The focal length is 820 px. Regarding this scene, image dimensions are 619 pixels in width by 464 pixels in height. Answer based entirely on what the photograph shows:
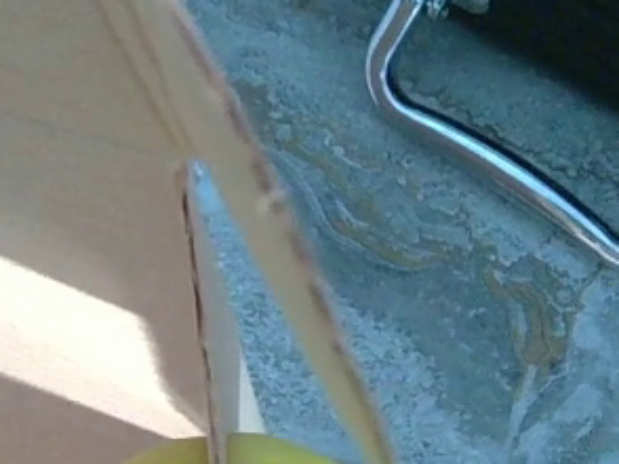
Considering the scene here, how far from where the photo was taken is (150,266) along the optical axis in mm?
100

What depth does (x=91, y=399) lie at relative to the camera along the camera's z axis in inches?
5.80

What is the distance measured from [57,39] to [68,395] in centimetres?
9.4

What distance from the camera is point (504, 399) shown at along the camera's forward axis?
0.216 meters

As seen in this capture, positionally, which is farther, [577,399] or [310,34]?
[310,34]

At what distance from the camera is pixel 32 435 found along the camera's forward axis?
0.578 feet

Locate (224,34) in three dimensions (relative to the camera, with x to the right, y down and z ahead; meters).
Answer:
(-0.028, -0.064, 0.263)

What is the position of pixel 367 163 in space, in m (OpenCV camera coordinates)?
(0.016, -0.020, 0.244)

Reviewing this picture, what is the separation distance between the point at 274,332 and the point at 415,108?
7.6 cm

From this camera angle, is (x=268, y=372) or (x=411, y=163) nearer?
(x=268, y=372)

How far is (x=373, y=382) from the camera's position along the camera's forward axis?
0.715 ft

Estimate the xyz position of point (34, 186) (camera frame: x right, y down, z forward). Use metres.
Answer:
(-0.032, -0.005, 0.094)

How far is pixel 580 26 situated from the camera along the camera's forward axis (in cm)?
21.9

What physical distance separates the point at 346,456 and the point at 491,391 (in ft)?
0.132

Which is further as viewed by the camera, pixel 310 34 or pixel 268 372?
pixel 310 34

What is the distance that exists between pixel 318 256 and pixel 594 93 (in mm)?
90

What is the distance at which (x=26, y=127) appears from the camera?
84 mm

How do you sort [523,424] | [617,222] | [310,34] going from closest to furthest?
[523,424]
[617,222]
[310,34]

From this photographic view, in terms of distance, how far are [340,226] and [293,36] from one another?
68 millimetres

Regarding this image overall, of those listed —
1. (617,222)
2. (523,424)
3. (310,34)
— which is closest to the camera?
(523,424)

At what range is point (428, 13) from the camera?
23.1 centimetres

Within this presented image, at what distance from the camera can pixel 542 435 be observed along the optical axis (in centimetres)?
21.3

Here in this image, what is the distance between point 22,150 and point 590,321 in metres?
0.174
